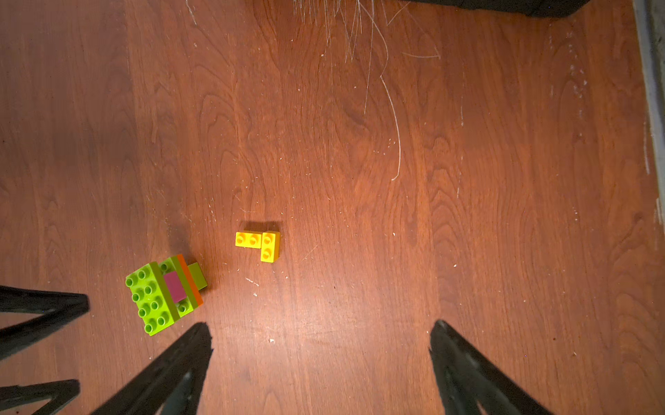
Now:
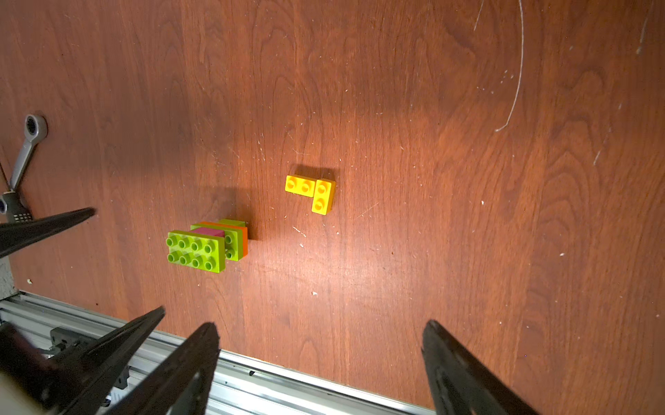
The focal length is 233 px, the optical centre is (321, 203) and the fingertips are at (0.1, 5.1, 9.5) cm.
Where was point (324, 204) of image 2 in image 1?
[271, 253]
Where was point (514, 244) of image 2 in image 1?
[422, 263]
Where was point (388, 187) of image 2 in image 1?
[323, 231]
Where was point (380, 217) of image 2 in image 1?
[320, 257]
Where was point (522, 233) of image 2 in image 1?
[425, 254]
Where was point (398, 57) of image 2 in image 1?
[316, 133]
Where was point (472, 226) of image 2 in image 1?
[391, 253]
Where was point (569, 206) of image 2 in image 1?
[450, 228]
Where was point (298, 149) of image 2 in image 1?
[245, 208]
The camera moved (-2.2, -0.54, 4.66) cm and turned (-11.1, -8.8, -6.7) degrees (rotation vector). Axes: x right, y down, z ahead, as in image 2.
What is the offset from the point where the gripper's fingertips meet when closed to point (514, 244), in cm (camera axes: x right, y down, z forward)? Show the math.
Same point in image 1: (422, 263)
Lens distortion: small
With the camera's turn undone = (422, 263) rotated by (11.1, 8.8, 6.7) degrees = (457, 233)
Parallax in x = 457 - 514 = -57 px
Pixels from centre = 457 - 321 = 136 px
Depth = (focal length × move right - pixels from centre × move ahead) / parallax = (233 × (-2.2) - 136 × 4.66) / (-57) = (-512.6 - 633.76) / (-57) = -1146.36 / (-57) = 20.1 cm
Right of the camera ≈ 16.7 cm
Down from the camera ≈ 3.4 cm
Offset = (right, down, depth) - fingertips = (16.7, 3.4, 20.1) - (0.1, 5.1, 9.5) = (16.6, -1.7, 10.6) cm
Is that point where the fingertips would close? no
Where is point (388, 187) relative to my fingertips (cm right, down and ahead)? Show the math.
Same point in image 1: (323, 231)
Lens distortion: small
With the camera's turn undone = (323, 231) rotated by (11.1, 8.8, 6.7) degrees = (358, 188)
Parallax in x = 358 - 388 = -30 px
Pixels from centre = 358 - 321 = 37 px
Depth = (focal length × move right - pixels from centre × move ahead) / parallax = (233 × (-2.2) - 37 × 4.66) / (-30) = (-512.6 - 172.42) / (-30) = -685.02 / (-30) = 22.8 cm
Right of the camera = (x - centre x) × depth / focal length = (388 - 321) × 22.8 / 233 = 6.6 cm
Down from the camera = (y - centre y) × depth / focal length = (187 - 203) × 22.8 / 233 = -1.6 cm
Offset = (right, down, depth) - fingertips = (6.6, -1.6, 22.8) - (0.1, 5.1, 9.5) = (6.5, -6.7, 13.3) cm
Is that point where the fingertips would close? no
